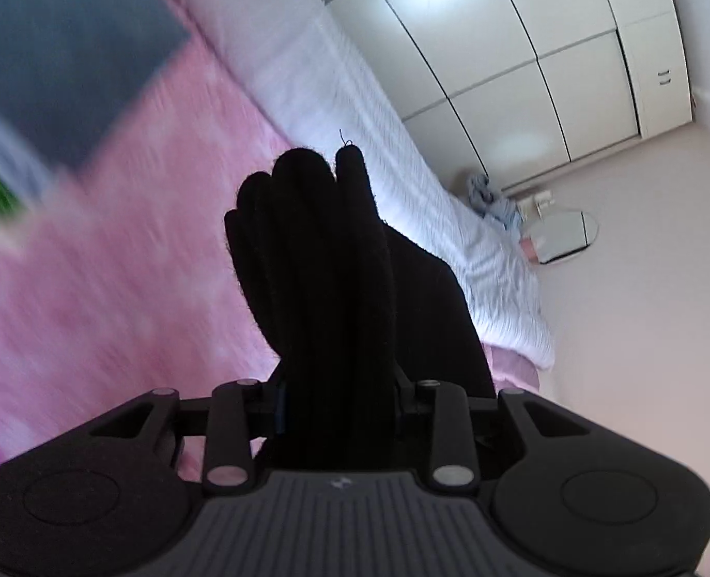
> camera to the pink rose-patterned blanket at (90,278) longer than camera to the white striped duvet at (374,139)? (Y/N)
N.
